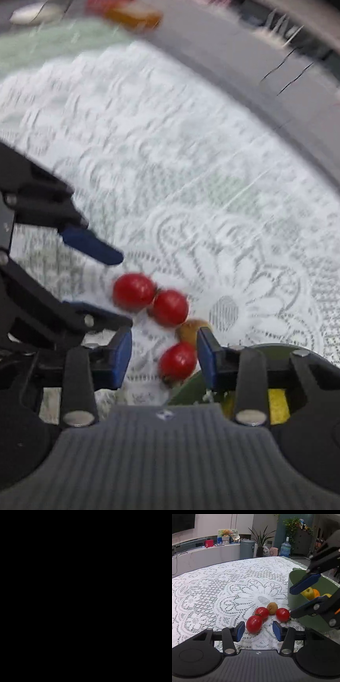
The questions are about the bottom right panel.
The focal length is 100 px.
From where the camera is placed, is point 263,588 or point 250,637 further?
point 263,588

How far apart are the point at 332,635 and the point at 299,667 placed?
23.0 cm

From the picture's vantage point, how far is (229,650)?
0.061 meters

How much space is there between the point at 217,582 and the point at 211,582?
0.020 metres

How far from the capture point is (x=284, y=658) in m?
0.049

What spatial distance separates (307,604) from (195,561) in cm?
161.3

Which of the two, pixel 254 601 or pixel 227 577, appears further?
pixel 227 577

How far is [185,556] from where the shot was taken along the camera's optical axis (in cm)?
105.6

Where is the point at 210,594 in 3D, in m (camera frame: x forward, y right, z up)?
(0.253, -0.128, 0.010)

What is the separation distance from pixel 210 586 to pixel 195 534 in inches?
63.16

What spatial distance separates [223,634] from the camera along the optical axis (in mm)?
88

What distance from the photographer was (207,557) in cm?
132.3

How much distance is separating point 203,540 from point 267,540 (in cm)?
156.8

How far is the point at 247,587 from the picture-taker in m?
0.291

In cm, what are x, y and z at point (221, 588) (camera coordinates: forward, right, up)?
(28.2, -10.6, 3.0)

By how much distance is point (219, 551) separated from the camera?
1395 mm

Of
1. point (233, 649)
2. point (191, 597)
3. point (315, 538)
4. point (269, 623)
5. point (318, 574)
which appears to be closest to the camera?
point (233, 649)

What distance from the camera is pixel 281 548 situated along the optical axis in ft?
7.445

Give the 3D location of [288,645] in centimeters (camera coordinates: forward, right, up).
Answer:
(6.7, 2.5, -3.7)

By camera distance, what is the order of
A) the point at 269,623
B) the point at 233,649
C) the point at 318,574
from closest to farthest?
1. the point at 233,649
2. the point at 318,574
3. the point at 269,623

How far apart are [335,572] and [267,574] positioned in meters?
2.913

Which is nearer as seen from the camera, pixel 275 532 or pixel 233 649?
pixel 233 649

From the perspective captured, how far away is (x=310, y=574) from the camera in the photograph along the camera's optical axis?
0.117 meters
